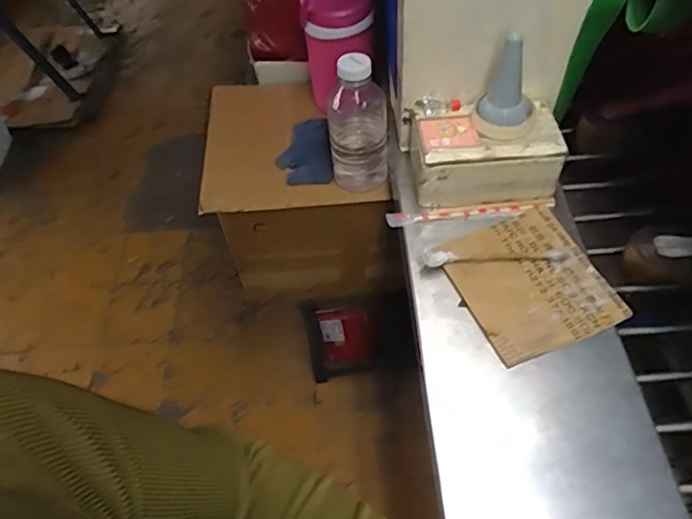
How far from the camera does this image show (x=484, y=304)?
2.354 ft

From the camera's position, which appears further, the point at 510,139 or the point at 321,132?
the point at 321,132

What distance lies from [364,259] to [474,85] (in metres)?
0.42

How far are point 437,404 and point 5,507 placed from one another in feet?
1.75

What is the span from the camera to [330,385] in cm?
155.6

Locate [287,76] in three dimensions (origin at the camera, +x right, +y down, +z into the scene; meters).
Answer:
(-0.124, -0.391, 1.199)

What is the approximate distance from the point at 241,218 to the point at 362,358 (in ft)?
2.10

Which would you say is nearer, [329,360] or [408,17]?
[408,17]

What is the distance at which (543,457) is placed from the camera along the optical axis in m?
0.62

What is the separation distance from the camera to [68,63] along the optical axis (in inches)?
100.34

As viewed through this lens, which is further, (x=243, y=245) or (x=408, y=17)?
(x=243, y=245)

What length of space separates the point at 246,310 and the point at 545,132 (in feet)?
3.63

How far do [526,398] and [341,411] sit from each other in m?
0.94

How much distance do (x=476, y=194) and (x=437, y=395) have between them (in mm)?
313

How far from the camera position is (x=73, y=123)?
7.484 ft

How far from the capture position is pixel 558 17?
734 millimetres

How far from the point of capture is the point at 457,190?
2.666 feet

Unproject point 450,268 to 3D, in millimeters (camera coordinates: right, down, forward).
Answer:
(137, 12, 751)

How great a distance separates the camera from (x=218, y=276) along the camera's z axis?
5.953 ft

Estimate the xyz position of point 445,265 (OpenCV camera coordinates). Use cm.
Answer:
(13.1, 0.8, 75.2)

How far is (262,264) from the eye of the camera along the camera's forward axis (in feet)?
3.61

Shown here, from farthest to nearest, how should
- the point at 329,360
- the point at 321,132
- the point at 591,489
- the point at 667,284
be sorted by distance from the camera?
1. the point at 329,360
2. the point at 321,132
3. the point at 667,284
4. the point at 591,489

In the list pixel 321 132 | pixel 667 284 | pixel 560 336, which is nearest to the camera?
pixel 560 336
